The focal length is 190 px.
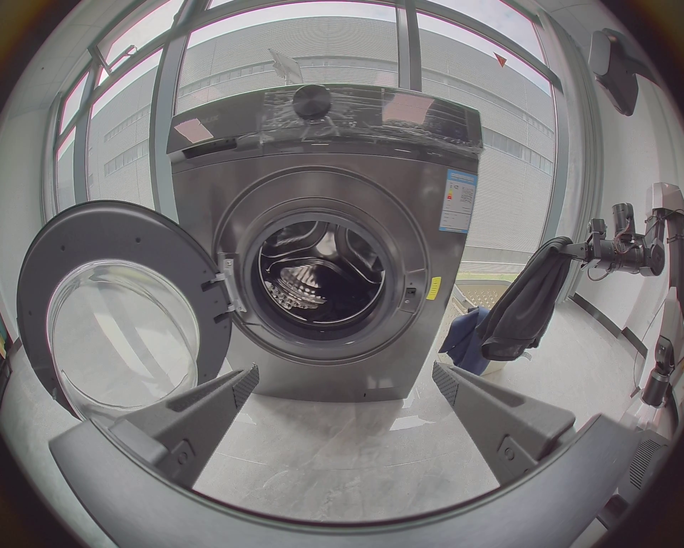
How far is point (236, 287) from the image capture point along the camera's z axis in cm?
37.3

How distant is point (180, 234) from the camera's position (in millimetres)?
246

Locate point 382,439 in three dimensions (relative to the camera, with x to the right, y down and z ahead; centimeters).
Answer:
(12.6, 52.1, 45.6)

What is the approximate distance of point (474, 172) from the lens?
263 mm

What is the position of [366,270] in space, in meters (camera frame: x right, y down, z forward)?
(0.089, -0.014, 0.674)

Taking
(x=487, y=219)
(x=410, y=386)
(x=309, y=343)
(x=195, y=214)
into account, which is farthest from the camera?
(x=487, y=219)

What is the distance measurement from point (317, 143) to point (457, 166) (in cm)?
23.8

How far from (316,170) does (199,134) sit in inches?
8.92

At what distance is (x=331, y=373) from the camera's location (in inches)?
19.11

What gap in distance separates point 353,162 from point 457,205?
199mm

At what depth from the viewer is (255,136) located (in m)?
0.236

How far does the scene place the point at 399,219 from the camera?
0.309 metres

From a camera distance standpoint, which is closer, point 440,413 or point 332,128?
point 332,128

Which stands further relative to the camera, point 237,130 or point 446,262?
point 446,262

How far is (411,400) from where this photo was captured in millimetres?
576

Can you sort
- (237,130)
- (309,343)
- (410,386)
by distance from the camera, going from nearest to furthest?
(237,130) < (309,343) < (410,386)

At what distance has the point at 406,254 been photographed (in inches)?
13.43

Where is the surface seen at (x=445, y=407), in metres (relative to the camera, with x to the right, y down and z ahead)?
(0.383, 0.491, 0.534)

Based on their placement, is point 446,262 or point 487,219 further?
point 487,219

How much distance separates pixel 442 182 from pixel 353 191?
6.10 inches

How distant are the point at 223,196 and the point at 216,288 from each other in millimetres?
176

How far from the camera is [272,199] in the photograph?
29.7 cm

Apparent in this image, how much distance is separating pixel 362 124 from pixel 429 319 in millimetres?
411
